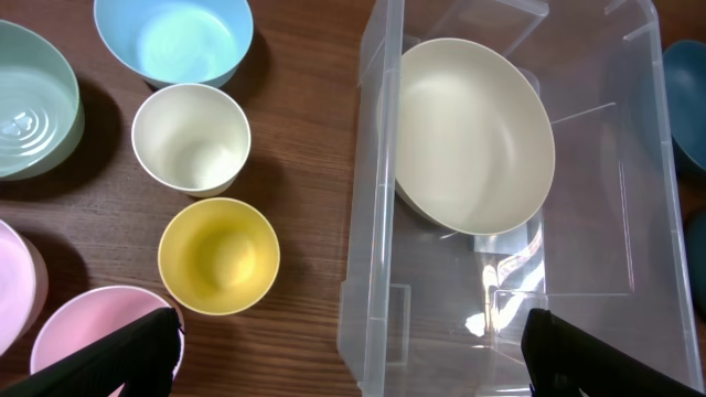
Q: gripper to the yellow cup: go left or go right?
A: I'm going with left.
Q: How much approach distance remains between the fingertips and the blue bowl at pixel (180,40)? Round it.
A: 12 in in the pointing direction.
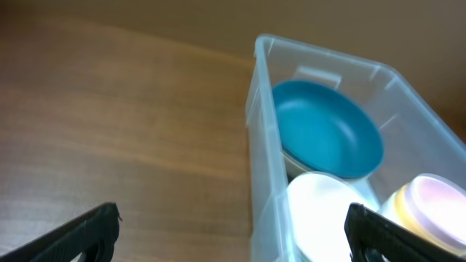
Q: gripper to the container at pixel (424,148): go left or go right?
A: I'm going with right.
Q: How much approach distance remains between the fingertips and the blue bowl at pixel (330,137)? Round it.
A: 12 in in the pointing direction.
